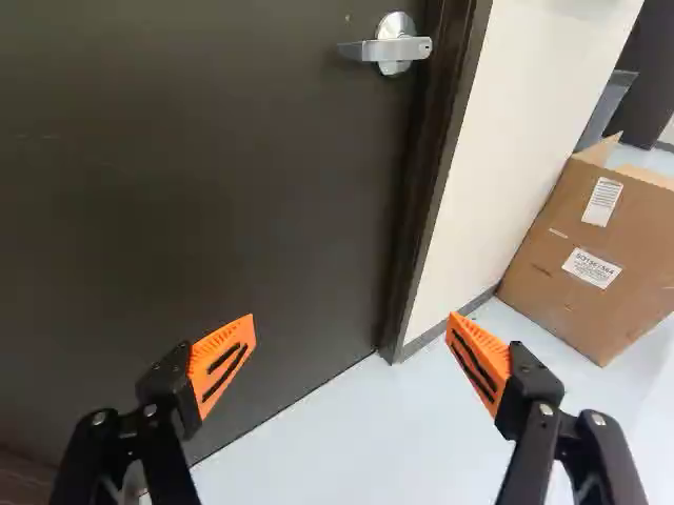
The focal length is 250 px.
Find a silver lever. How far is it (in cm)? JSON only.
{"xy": [396, 47], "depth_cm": 34.2}
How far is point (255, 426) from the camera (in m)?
0.827
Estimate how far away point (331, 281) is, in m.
0.659
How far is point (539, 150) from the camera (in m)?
0.713
